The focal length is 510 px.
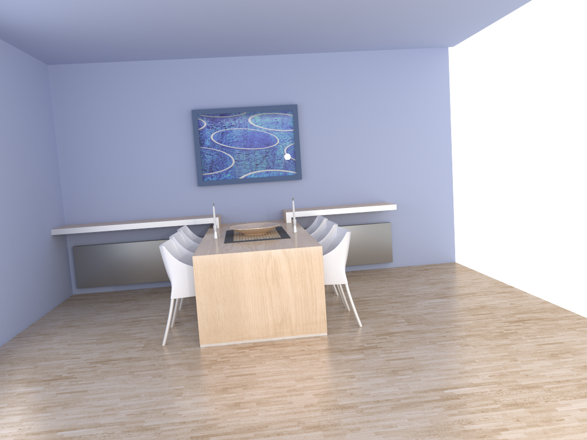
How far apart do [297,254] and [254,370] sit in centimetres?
97

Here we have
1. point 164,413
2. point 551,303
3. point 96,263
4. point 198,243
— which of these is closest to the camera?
point 164,413

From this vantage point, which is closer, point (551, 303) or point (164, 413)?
point (164, 413)

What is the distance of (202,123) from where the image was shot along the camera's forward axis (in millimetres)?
6001

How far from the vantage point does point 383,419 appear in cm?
266

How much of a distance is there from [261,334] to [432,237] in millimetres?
3286

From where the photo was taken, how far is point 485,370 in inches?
125

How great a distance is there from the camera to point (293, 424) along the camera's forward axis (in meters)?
2.66

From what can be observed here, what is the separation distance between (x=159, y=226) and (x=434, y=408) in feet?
12.5

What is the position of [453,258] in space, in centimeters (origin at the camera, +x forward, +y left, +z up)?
(654, -206, -49)

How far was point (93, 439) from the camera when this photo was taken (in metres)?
2.65

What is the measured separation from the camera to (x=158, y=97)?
19.7 feet

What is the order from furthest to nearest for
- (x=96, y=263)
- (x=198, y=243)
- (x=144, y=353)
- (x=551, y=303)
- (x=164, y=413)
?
1. (x=96, y=263)
2. (x=198, y=243)
3. (x=551, y=303)
4. (x=144, y=353)
5. (x=164, y=413)

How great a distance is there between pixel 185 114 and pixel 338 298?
283 cm

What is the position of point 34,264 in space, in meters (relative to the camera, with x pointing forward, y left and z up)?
(5.07, 2.59, -0.45)

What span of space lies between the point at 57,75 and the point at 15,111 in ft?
3.75

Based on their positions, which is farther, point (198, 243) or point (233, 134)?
point (233, 134)

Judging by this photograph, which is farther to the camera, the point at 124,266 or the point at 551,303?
the point at 124,266

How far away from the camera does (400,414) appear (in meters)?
2.70

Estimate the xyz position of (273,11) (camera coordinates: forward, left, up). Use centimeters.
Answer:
(441, 18, 181)

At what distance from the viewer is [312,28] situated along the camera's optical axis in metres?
5.04

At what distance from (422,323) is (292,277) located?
1155 mm

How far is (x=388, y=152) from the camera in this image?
6.33 meters
